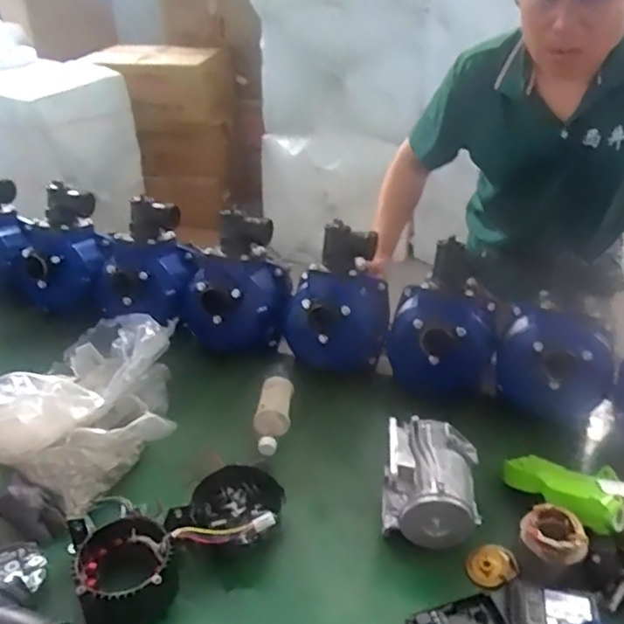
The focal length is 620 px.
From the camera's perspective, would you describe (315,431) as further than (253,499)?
Yes

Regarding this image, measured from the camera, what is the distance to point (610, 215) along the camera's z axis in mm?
1179

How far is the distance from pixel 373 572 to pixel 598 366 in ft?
1.73

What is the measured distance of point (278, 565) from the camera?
0.94 m

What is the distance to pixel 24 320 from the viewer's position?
1.58 meters

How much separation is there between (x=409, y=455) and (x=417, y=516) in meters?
0.09

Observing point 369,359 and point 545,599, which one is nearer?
point 545,599

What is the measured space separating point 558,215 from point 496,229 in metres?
0.15

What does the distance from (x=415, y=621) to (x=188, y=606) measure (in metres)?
0.32

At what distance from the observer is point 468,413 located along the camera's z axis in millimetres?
1201

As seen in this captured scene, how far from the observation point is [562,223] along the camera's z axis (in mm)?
1226

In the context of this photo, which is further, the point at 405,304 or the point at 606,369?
the point at 405,304

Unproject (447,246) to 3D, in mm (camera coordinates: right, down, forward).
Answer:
(246, -119, 1119)

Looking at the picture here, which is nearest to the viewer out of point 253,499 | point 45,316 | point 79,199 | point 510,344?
point 253,499

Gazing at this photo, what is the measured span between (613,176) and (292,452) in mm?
765

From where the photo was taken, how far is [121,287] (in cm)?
137.7

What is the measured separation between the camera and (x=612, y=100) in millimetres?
1052

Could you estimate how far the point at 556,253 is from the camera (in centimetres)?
123.7

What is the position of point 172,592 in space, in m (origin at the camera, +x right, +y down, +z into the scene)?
(-0.201, 0.405, 0.893)

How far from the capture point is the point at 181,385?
132.4 centimetres

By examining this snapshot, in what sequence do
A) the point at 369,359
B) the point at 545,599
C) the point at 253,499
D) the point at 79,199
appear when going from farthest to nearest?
the point at 79,199 → the point at 369,359 → the point at 253,499 → the point at 545,599

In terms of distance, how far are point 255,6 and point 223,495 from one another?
2255 mm

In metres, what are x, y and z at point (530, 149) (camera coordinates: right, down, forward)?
(0.424, -0.317, 1.202)
